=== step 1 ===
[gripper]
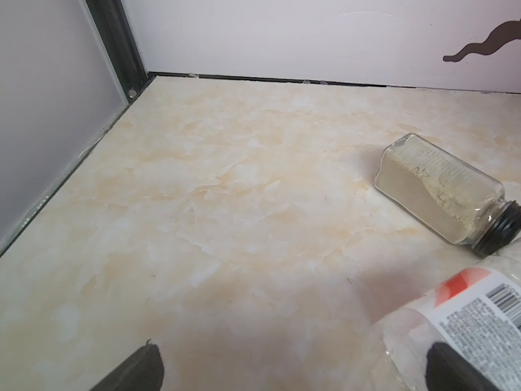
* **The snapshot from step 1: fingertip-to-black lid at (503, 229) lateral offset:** 145 mm to the right
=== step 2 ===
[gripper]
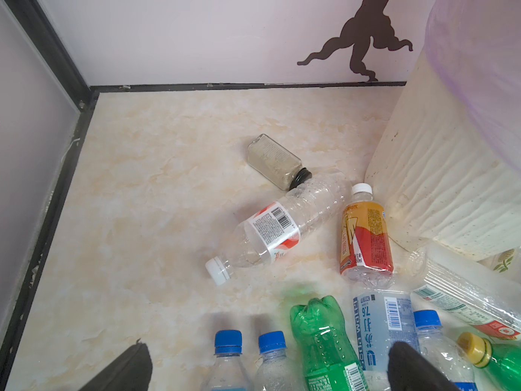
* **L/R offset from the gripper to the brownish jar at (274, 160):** 14 mm to the right
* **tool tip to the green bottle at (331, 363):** 189 mm
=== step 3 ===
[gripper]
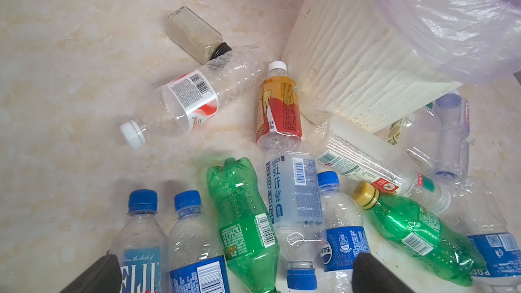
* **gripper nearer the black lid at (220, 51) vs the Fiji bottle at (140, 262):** The Fiji bottle
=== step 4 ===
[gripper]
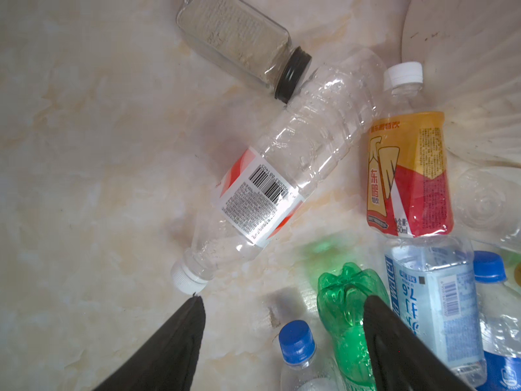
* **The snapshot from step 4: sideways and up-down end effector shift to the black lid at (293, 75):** 10 mm to the right, 84 mm up
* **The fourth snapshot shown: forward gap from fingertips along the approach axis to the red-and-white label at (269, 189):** 73 mm
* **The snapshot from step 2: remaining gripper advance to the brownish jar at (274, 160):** 324 mm
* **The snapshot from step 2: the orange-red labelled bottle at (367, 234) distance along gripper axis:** 213 mm
